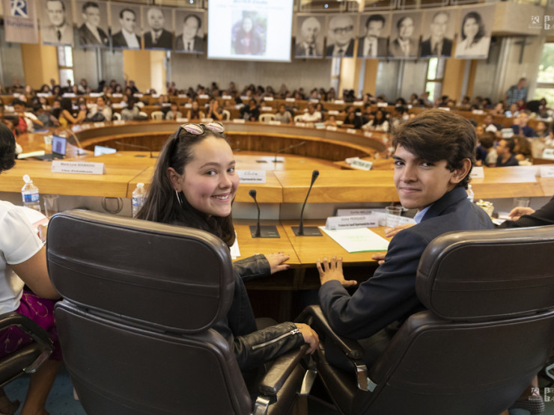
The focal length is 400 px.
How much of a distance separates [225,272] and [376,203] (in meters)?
1.75

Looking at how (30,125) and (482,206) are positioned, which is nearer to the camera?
(482,206)

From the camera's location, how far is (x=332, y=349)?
1351 millimetres

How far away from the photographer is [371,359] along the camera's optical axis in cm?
127

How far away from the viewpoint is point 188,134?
48.2 inches

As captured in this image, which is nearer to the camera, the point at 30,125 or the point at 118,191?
the point at 118,191

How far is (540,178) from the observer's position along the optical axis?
2818 mm

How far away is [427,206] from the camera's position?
1.31 m

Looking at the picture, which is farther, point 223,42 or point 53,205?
point 223,42

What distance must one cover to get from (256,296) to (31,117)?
613 cm

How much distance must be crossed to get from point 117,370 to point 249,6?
1178cm

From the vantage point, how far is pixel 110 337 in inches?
34.5

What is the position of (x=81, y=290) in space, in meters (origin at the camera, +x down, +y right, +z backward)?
(0.18, -0.43, -0.85)

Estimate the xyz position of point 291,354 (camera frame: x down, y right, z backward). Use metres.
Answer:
(0.43, 0.04, -1.16)

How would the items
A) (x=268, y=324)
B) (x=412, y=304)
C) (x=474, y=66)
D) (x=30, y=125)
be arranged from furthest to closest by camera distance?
(x=474, y=66) → (x=30, y=125) → (x=268, y=324) → (x=412, y=304)

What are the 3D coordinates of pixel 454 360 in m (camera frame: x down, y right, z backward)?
(0.37, 0.43, -0.98)

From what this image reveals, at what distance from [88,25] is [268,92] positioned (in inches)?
223

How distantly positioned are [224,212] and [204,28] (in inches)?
529

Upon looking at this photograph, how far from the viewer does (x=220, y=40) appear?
11471 millimetres

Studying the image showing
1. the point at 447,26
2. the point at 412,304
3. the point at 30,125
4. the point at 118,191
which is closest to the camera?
the point at 412,304

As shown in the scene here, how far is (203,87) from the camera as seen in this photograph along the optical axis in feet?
47.9

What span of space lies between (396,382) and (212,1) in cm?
1185

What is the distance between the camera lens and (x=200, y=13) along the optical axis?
11891mm
